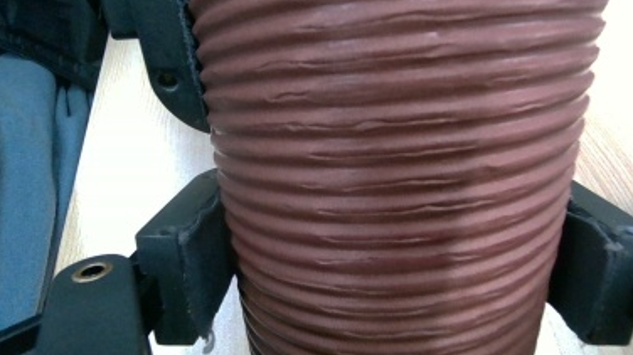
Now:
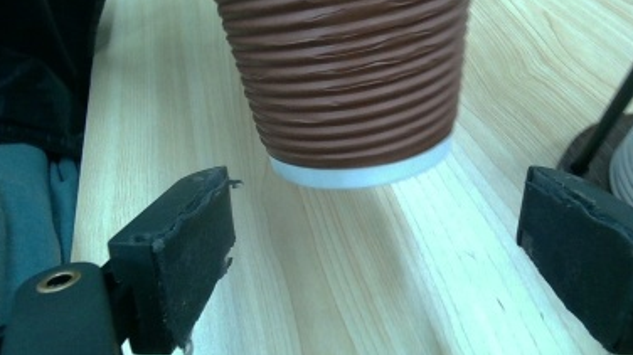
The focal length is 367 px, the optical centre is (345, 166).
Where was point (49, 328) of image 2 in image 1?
on the gripper
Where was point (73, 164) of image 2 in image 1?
[84, 95]
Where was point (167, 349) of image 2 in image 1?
on the gripper
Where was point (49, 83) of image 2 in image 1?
out of view
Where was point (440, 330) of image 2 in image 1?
out of view
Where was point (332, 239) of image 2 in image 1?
hidden
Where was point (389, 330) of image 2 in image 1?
out of view
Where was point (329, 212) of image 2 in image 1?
hidden
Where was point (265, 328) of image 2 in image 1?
hidden
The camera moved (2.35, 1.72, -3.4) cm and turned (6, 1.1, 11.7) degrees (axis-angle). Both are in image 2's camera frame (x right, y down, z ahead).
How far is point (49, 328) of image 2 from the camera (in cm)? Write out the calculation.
Same point in image 1: it moves with the camera, so can't triangulate
Estimated depth ~ 5.1 cm
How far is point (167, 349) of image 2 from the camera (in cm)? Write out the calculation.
Same point in image 1: it moves with the camera, so can't triangulate
Estimated depth ~ 6.6 cm
